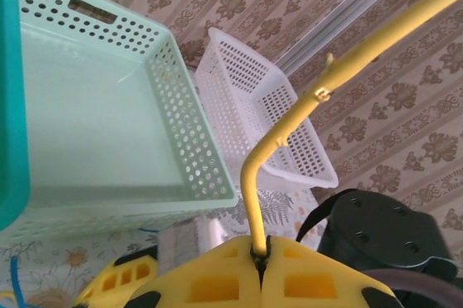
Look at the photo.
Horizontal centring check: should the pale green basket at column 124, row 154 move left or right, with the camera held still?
right
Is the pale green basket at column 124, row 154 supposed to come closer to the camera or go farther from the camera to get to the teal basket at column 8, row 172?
closer
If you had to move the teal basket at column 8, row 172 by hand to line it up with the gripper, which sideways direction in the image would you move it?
right
